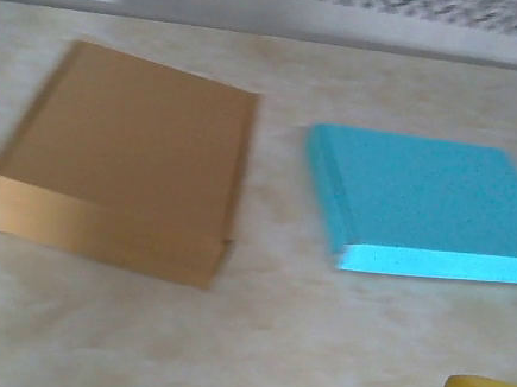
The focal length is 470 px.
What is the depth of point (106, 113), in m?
0.323
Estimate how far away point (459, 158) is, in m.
0.418
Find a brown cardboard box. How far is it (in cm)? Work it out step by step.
Position in the image: (127, 158)
Endpoints: (16, 128), (240, 194)
Apparent size = sqrt((240 - 16)^2 + (194 - 128)^2) = 234 px
Physical size ≈ 15.0 cm
Depth = focal length * physical size / apparent size = 470 * 15.0 / 234 = 30.1 cm
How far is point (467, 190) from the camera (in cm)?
39.2
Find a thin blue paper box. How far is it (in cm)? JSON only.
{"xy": [430, 200], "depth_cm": 37.3}
